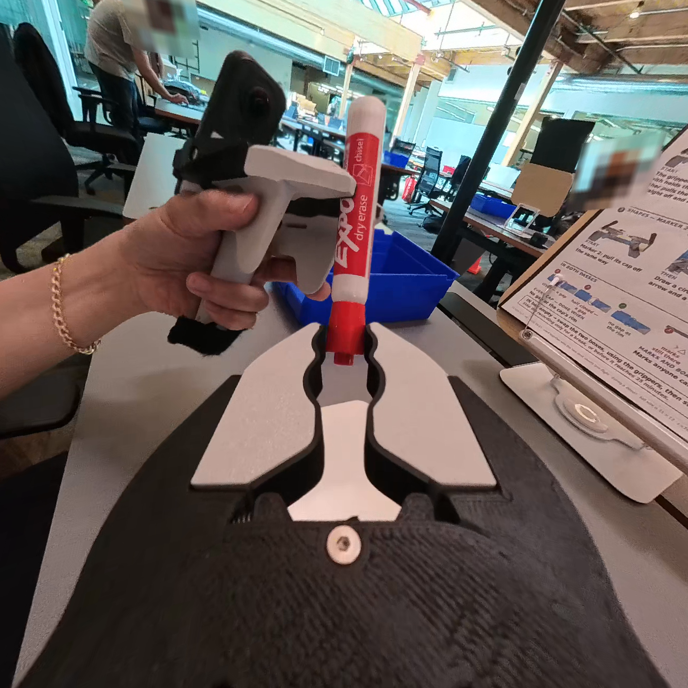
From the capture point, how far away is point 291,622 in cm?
4.2

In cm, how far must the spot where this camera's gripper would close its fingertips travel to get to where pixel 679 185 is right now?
46.8

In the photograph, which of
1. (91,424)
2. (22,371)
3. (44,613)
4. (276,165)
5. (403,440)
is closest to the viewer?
(403,440)

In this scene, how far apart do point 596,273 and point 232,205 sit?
43.5 centimetres

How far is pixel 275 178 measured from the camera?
0.132 metres

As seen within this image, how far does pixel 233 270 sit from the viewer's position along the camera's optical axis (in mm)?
191

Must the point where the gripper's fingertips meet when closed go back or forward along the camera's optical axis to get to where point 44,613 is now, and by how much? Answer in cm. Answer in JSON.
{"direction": "forward", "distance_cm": 2.5}

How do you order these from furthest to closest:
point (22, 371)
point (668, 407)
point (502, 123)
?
1. point (502, 123)
2. point (668, 407)
3. point (22, 371)

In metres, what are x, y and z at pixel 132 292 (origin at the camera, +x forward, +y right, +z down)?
(0.203, -0.149, -0.036)

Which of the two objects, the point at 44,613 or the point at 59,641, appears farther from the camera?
the point at 44,613

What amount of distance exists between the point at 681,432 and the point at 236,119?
0.481m

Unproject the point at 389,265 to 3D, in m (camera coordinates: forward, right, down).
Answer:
(0.672, 0.106, -0.182)

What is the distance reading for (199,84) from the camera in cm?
471.2

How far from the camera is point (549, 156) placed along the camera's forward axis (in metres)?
1.658

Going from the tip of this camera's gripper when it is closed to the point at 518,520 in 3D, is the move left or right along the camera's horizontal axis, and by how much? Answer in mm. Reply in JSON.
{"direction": "right", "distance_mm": 34}

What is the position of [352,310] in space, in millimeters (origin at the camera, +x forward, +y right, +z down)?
(127, 4, -15)

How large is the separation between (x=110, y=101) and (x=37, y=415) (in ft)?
12.152

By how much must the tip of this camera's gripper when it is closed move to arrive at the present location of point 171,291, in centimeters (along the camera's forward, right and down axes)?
(5.7, -12.1, -2.9)

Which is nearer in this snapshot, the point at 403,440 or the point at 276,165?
the point at 403,440

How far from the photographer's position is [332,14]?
495.9 centimetres

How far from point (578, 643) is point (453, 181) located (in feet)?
16.895

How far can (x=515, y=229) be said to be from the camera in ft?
6.442

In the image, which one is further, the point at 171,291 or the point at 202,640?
the point at 171,291

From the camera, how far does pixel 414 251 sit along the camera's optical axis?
0.604m

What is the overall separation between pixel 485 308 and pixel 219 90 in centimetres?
66.3

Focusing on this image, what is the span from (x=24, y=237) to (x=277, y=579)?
1.368 metres

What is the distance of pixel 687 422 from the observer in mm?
282
